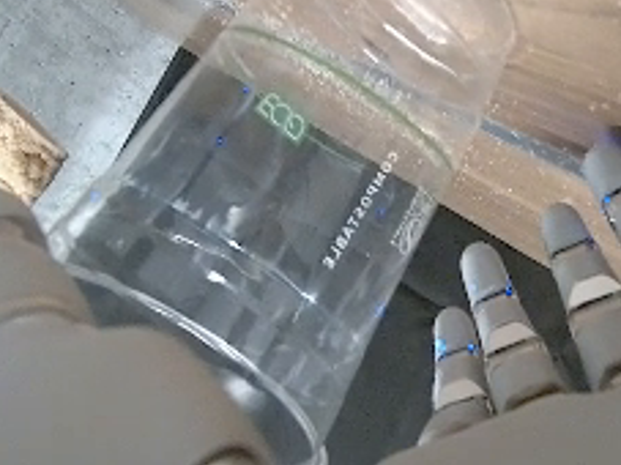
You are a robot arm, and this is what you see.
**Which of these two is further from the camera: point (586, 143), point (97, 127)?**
point (97, 127)

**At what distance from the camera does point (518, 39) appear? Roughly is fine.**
approximately 16cm

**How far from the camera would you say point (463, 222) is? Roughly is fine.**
approximately 59cm

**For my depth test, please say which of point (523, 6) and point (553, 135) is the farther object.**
point (553, 135)

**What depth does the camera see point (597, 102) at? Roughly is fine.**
approximately 16cm

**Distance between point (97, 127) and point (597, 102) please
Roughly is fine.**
approximately 100cm

